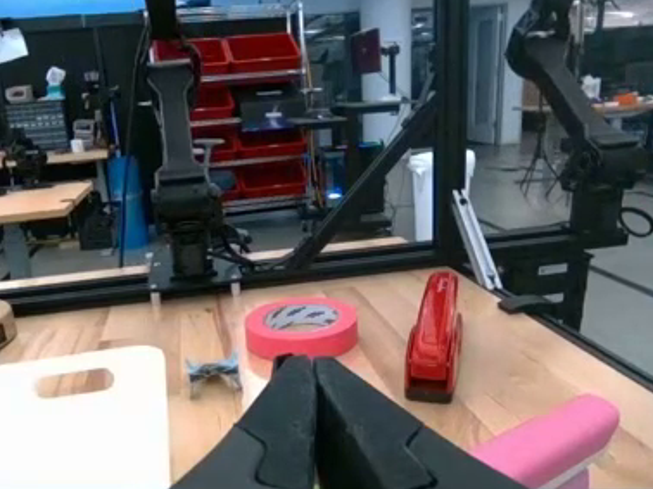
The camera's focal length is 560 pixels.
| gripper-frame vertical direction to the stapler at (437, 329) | Down |
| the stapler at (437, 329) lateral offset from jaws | Right: 140mm |
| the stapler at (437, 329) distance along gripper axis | 350mm |
